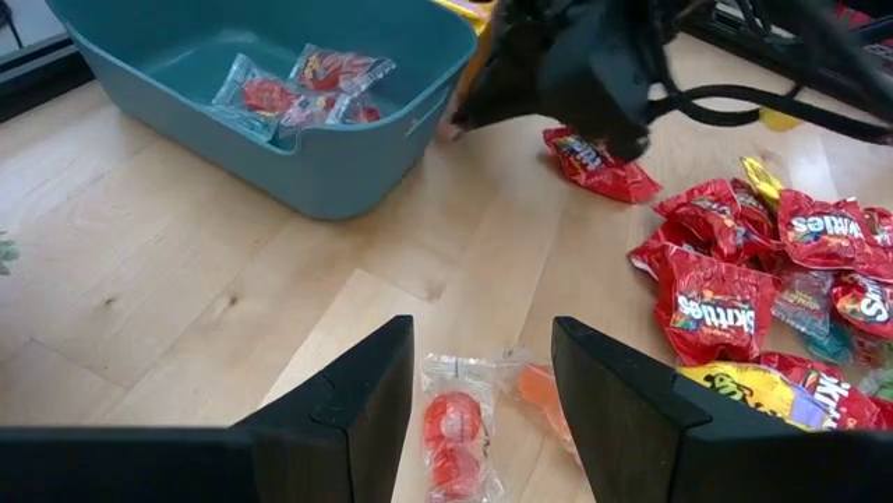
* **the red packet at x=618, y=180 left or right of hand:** Right
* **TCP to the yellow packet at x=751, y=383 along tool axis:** 9.2 cm
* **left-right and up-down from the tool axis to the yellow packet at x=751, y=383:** 13.9 cm right, 8.0 cm down
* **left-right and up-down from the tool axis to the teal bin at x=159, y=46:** 19.7 cm left, 8.3 cm up
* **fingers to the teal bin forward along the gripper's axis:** 21.8 cm
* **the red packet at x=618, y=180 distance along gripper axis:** 22.8 cm
